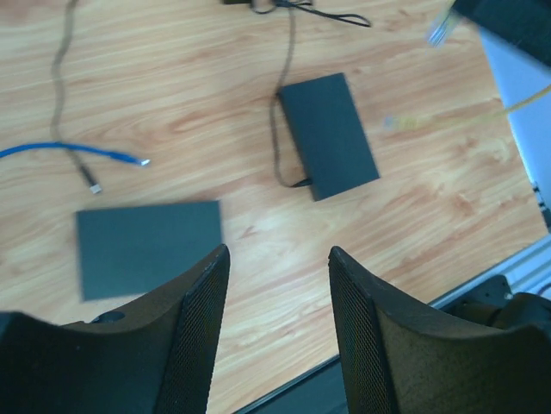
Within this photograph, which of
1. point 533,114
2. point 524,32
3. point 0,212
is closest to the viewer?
point 524,32

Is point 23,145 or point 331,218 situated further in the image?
point 331,218

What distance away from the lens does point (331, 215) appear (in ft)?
1.558

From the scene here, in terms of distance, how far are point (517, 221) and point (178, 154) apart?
0.567 meters

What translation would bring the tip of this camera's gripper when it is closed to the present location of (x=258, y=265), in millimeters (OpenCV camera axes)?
(-28, 52, 290)

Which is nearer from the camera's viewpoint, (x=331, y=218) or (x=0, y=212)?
(x=0, y=212)

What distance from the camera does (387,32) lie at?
1.727 feet

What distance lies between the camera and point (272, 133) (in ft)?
1.505

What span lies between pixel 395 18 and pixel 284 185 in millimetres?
334

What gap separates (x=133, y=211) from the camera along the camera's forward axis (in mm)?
378

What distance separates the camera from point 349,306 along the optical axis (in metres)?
0.108

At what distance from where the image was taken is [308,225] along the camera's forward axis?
0.464m

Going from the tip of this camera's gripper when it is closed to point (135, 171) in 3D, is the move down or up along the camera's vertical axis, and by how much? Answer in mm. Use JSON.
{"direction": "up", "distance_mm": 67}

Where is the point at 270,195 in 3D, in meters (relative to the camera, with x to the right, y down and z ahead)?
(-0.014, -0.019, 0.451)

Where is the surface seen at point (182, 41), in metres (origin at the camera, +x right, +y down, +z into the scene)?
(-0.129, -0.217, 0.432)

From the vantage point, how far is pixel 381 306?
8.4 cm

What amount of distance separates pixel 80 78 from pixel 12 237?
0.643 ft

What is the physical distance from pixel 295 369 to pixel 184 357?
40.2cm

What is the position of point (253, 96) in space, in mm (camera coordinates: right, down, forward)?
(-38, -153, 455)

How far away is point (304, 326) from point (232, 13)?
43.5 centimetres

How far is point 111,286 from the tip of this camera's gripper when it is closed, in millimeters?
292

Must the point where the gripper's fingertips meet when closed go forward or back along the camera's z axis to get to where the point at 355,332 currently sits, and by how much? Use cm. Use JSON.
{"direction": "back", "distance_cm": 4.9}

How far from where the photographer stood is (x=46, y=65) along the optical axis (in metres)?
0.384

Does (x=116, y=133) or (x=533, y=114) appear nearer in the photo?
(x=116, y=133)

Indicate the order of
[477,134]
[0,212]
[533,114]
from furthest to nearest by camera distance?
[533,114] > [477,134] > [0,212]

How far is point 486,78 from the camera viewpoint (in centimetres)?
58.0

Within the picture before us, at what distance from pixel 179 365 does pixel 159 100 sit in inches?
15.82
